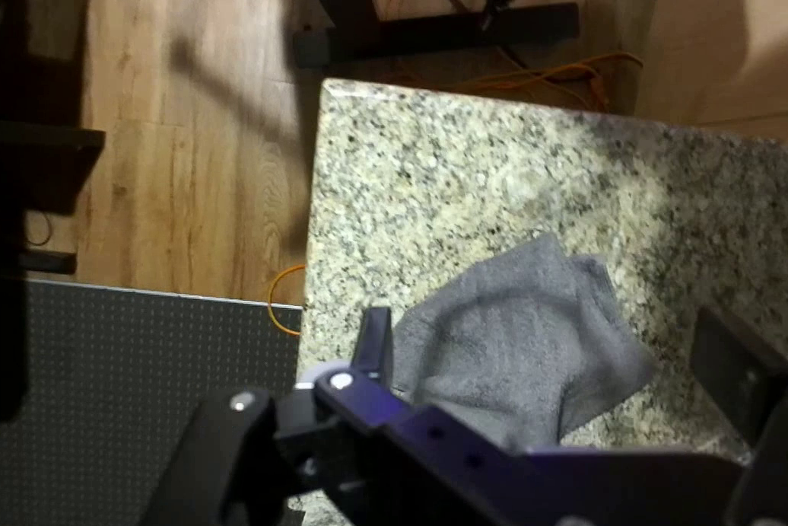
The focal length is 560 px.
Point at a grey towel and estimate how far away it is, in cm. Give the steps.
Pixel: (518, 345)
Edges: (462, 272), (570, 431)
Apparent size = √((570 - 462)² + (431 - 272)²) = 192 px
Actual size ≈ 20.1 cm
Depth = focal length × actual size / apparent size = 560 × 20.1 / 192 = 58.6 cm
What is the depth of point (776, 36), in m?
0.778
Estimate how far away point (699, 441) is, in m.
0.670
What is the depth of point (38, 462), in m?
1.536
